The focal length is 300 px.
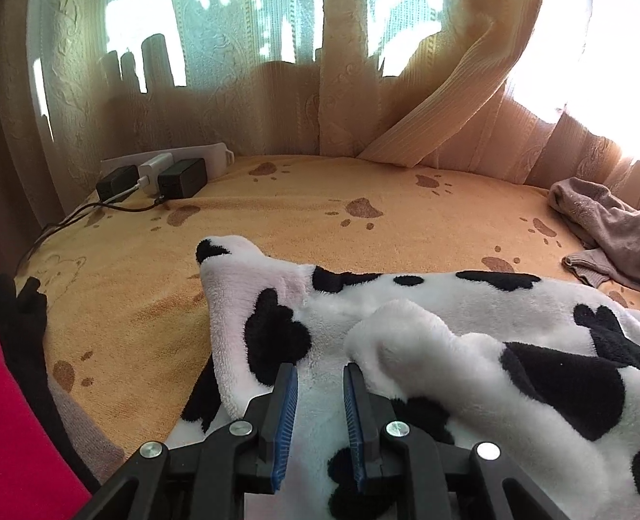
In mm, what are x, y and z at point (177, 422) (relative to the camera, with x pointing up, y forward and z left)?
(-93, 141, 85)

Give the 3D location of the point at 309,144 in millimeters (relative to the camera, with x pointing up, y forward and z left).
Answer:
(186, 451, 17)

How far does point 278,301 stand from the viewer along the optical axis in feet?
0.56

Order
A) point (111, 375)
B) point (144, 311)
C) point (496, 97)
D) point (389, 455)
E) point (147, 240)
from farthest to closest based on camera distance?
point (496, 97) > point (147, 240) > point (144, 311) > point (111, 375) > point (389, 455)

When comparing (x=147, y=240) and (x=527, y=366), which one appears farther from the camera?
(x=147, y=240)

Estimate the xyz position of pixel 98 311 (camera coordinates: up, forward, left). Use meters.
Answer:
(-0.040, 0.209, 0.199)

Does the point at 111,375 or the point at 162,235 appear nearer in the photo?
the point at 111,375

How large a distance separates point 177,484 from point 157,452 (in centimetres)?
1.0

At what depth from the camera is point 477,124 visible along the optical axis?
1.233ft

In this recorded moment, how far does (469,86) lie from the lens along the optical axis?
27.0 cm

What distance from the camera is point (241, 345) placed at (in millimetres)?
140

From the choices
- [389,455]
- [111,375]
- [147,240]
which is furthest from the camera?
[147,240]

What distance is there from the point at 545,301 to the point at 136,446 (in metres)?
0.26

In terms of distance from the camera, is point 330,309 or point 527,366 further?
point 330,309

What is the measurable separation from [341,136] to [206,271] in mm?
341

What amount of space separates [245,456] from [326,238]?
234 millimetres

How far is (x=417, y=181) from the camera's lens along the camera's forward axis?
1.296ft

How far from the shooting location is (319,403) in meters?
0.12

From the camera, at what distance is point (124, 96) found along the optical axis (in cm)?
39.3

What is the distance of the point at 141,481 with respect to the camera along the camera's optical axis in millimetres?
46

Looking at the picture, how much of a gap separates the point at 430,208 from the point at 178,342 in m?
0.30

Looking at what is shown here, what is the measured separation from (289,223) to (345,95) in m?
0.21

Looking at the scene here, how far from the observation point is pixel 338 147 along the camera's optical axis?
1.437 feet
